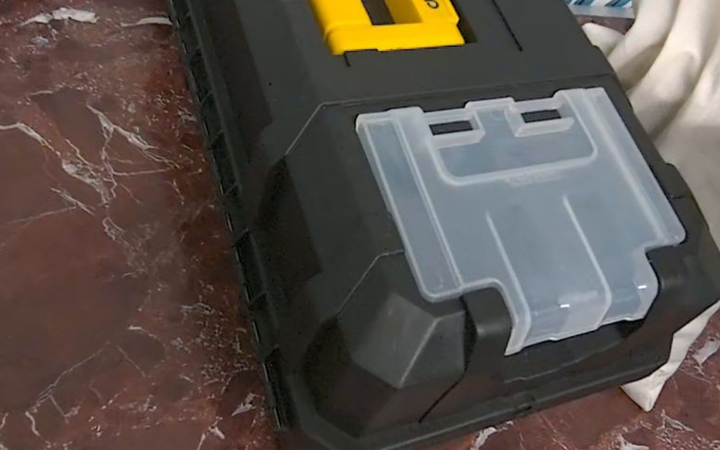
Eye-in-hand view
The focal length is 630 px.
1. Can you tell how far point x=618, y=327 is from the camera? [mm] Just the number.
281
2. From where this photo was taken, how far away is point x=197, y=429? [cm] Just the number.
35.9
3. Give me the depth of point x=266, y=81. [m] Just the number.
0.281
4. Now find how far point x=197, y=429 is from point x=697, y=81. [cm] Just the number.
31.7
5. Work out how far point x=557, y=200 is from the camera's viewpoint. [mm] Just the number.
269
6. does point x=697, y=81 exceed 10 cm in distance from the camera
Yes
